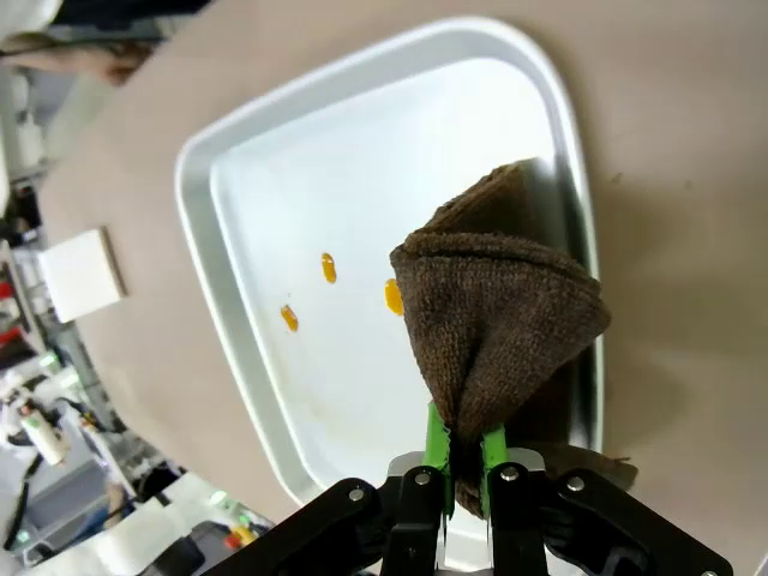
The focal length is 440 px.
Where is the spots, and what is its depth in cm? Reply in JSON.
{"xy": [327, 268], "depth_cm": 28.5}
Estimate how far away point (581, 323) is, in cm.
10.7
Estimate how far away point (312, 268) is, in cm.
29.4
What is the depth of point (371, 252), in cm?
25.8
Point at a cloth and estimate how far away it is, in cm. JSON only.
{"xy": [498, 317], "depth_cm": 11.3}
